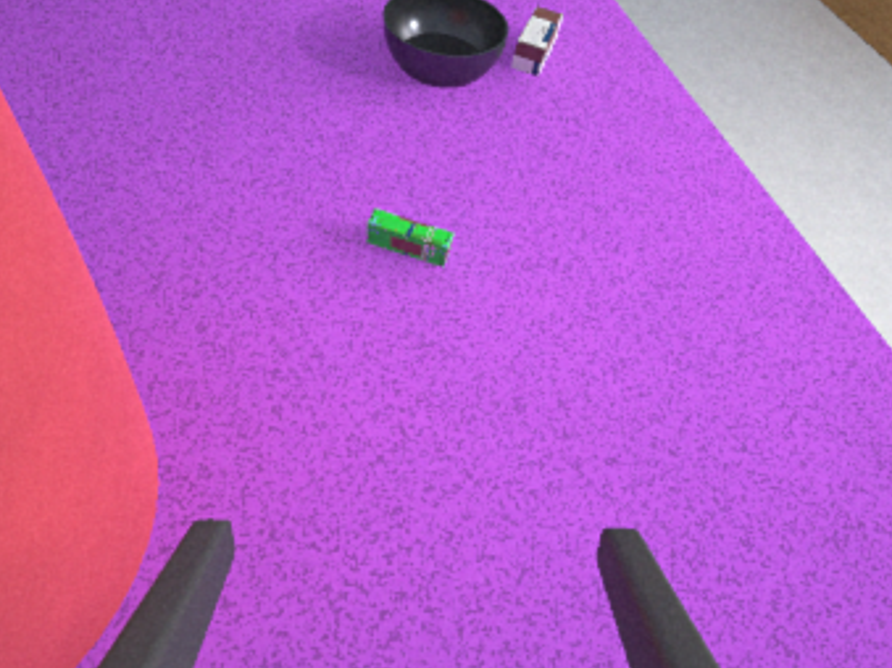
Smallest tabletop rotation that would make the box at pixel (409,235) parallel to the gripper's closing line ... 17°
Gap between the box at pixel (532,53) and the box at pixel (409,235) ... 0.232 m
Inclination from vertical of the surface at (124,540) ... 6°
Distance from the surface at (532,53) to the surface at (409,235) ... 0.248 m
